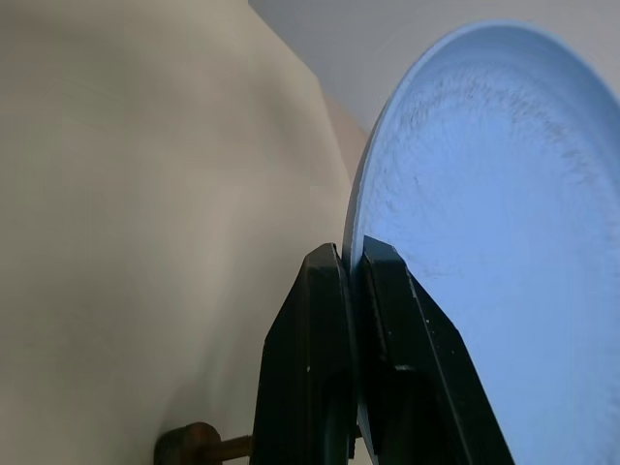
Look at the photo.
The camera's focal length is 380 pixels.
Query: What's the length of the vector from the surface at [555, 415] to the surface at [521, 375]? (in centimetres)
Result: 2.3
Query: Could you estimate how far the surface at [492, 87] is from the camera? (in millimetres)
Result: 146
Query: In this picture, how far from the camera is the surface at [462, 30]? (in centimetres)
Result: 12.5
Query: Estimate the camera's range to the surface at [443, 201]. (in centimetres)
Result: 13.0
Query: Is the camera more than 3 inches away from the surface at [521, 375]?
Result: Yes
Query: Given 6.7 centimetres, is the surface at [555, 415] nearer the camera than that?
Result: No
